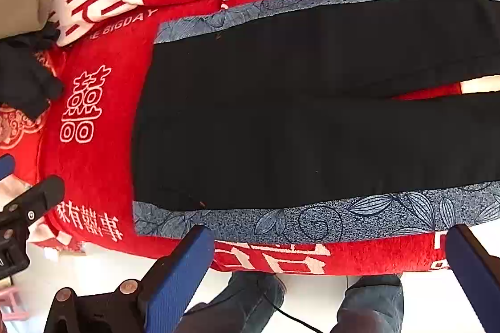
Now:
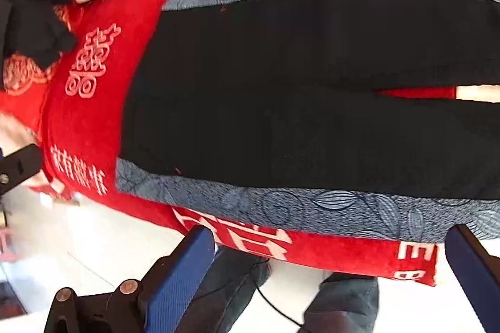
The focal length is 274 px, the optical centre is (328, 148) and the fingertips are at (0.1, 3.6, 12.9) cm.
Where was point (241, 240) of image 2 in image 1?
[277, 262]
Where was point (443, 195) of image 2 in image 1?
[467, 182]
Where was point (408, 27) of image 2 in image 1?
[406, 33]
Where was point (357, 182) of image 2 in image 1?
[385, 185]
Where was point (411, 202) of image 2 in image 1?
[441, 194]
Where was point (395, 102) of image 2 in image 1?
[405, 104]
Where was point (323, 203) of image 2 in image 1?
[359, 210]
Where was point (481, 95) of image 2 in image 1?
[484, 86]
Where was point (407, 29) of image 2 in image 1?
[406, 35]
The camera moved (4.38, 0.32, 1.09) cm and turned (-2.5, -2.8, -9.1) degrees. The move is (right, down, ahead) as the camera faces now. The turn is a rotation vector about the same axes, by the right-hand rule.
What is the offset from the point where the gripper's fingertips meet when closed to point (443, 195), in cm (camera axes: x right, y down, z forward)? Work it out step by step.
Same point in image 1: (467, 182)
Lens distortion: too large to triangulate
Depth ≈ 25.8 cm
Right of the camera ≈ 11.7 cm
Down from the camera ≈ 4.8 cm
From the fingertips = (right, down, depth) - fingertips = (11.7, 4.8, 25.8) - (0.1, 3.6, 12.9) = (11.6, 1.2, 12.9) cm
Between the fingers? no
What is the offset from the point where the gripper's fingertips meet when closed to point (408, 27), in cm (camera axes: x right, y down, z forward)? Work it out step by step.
Same point in image 1: (406, 33)
Lens distortion: too large to triangulate
Depth ≈ 30.0 cm
Right of the camera ≈ 9.7 cm
Down from the camera ≈ -14.7 cm
From the fingertips = (right, down, depth) - fingertips = (9.7, -14.7, 30.0) - (0.1, 3.6, 12.9) = (9.6, -18.3, 17.1) cm
Between the fingers? no
